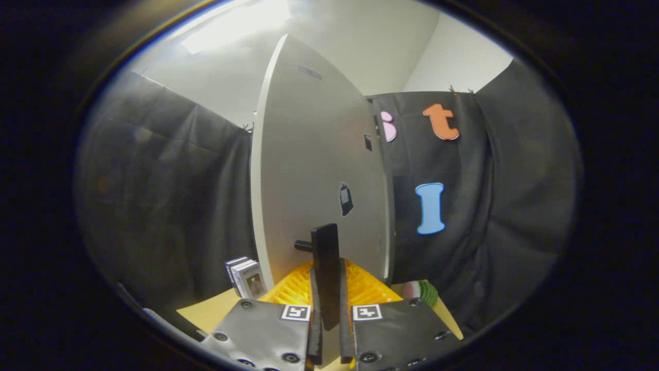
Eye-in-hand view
- depth of the boxes at <246, 277>
A) 63.0 cm B) 140.2 cm C) 94.0 cm D) 42.2 cm
- A) 63.0 cm
- At what distance from the camera does pixel <260, 284> appear?
A) 325.3 cm B) 151.6 cm C) 70.7 cm
- C) 70.7 cm
- how far between the boxes at <246, 277> and the orange basket at <298, 288>
A) 77.9 cm B) 129.5 cm C) 28.2 cm D) 46.9 cm
- A) 77.9 cm
- How do the orange basket at <298, 288> and pixel <472, 175> compare, which is closer to the camera?
A) pixel <472, 175> B) the orange basket at <298, 288>
- B) the orange basket at <298, 288>
- Which has the lower depth value, pixel <230, 218> or pixel <435, 211>?
A) pixel <435, 211> B) pixel <230, 218>
- A) pixel <435, 211>
- What's the depth to pixel <440, 120>?
A) 15.8 cm B) 26.2 cm C) 72.4 cm D) 43.5 cm
- C) 72.4 cm
- Camera distance of pixel <222, 208>?
A) 38.8 cm B) 83.2 cm
- B) 83.2 cm
